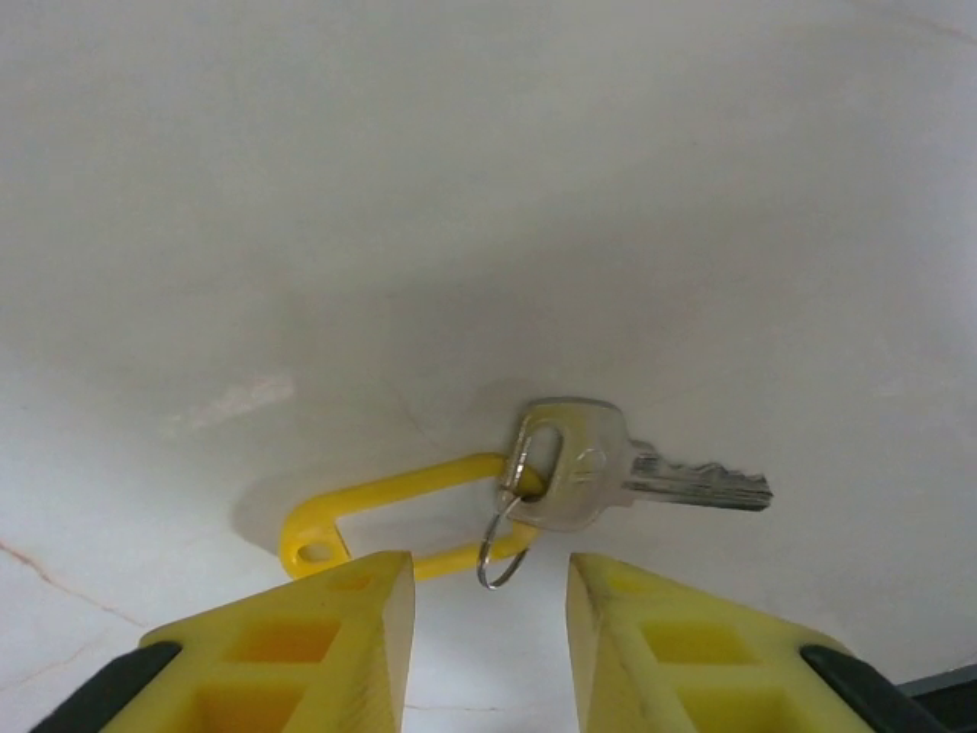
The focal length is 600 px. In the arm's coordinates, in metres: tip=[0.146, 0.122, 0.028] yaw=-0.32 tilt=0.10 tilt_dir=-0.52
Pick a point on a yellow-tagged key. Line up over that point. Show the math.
Yellow-tagged key: at (588, 463)
Spot straight below the gripper: (484, 507)
Gap right in the picture ≈ 0.018 m
Gap up in the picture ≈ 0.010 m
Picture right, in the arm's axes = (cos(yaw), sin(yaw)) = (cos(-0.32), sin(-0.32)) = (0.949, -0.315)
Picture up, in the arm's axes = (-sin(yaw), cos(yaw)) = (0.315, 0.949)
Move = gap right × picture right + gap up × picture up = 0.018 × (0.949, -0.315) + 0.010 × (0.315, 0.949) = (0.020, 0.004) m
New position = tip + move = (0.146, 0.122) + (0.020, 0.004) = (0.166, 0.126) m
Length of the move = √(0.020² + 0.004²) = 0.02040 m
Lined up to begin with (within 0.02 m)? 0.02040 ≥ 0.02, so no
